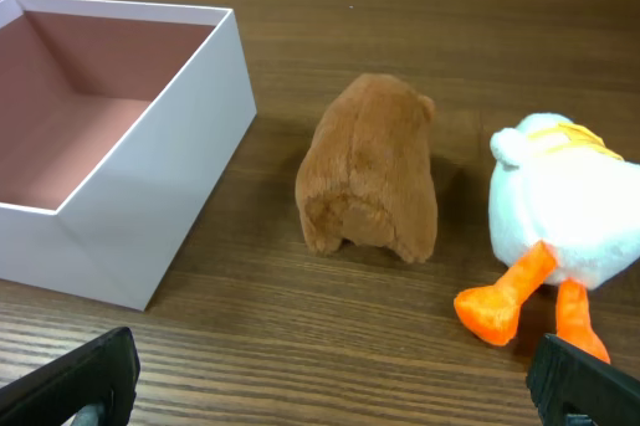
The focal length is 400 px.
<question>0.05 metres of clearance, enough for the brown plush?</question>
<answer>no</answer>
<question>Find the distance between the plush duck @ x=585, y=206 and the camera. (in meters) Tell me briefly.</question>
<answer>0.194 metres or so.</answer>
